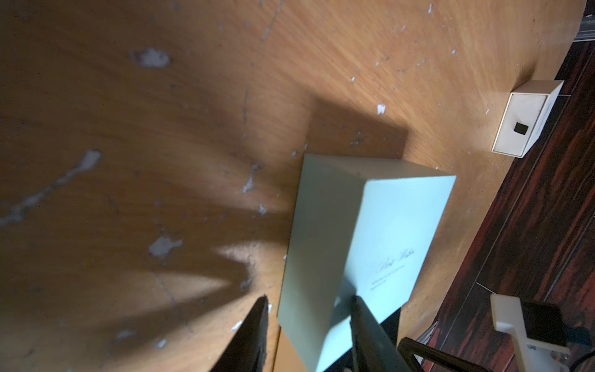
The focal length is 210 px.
[request] my fingertips and the jewelry box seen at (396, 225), less than 3.3 centimetres apart?
[reply] no
